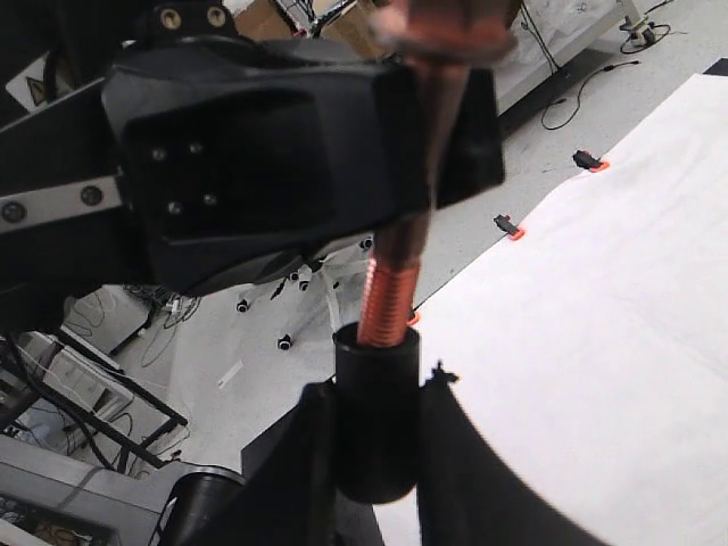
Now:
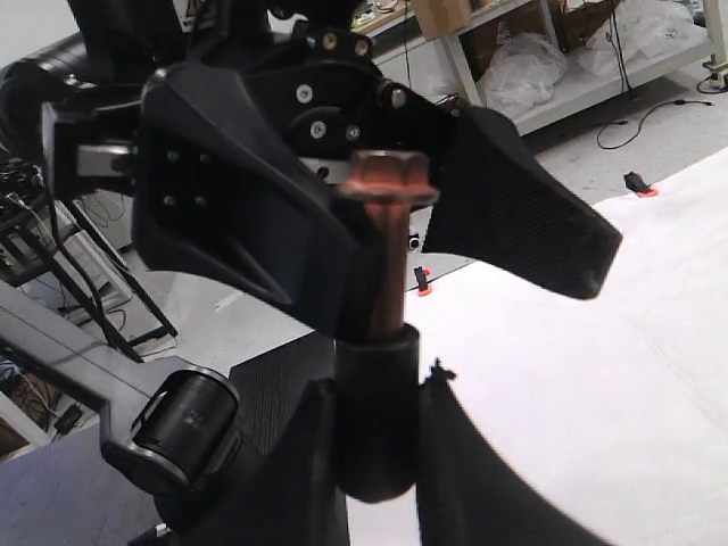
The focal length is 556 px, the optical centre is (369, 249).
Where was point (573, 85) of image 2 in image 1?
[507, 78]
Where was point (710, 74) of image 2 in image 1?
[629, 35]
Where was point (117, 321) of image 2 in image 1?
[124, 425]
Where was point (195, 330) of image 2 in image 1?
[204, 413]
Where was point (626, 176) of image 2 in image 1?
[574, 156]
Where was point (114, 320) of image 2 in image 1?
[120, 425]
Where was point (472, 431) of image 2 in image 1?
on the gripper
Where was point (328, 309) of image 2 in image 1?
moved
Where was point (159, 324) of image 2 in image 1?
[167, 418]
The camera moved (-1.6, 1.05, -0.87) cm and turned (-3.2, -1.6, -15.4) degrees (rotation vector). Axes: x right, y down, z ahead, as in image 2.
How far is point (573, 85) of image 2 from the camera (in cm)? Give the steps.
Same point in image 1: (507, 78)
Lens distortion: small
Corrected for the turn = (507, 78) rotated by (3.2, 1.6, 15.4) degrees = (572, 89)
Parallax in y = 89 - 85 = 4 px, too small to triangulate
Depth by eye ≈ 264.2 cm
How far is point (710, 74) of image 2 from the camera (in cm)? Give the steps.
Same point in image 1: (629, 35)
Lens distortion: small
Corrected for the turn = (629, 35) rotated by (3.2, 1.6, 15.4) degrees = (707, 78)
Parallax in y = 78 - 74 = 4 px, too small to triangulate
Depth by eye ≈ 260.6 cm
